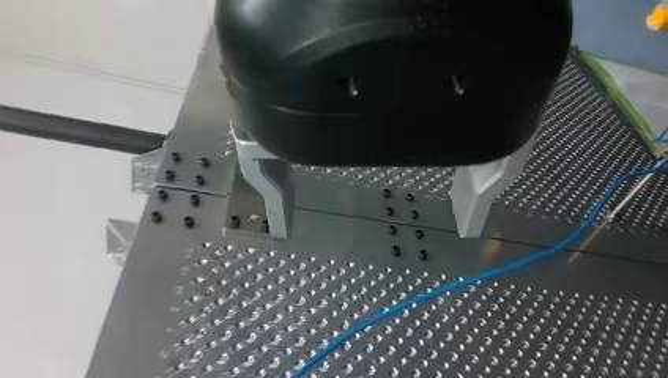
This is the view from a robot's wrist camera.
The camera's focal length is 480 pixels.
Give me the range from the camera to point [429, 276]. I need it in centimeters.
49.2
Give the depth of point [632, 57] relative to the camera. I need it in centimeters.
124.4
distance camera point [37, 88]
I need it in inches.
59.8
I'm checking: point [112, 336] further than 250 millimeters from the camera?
Yes
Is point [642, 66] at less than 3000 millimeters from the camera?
Yes
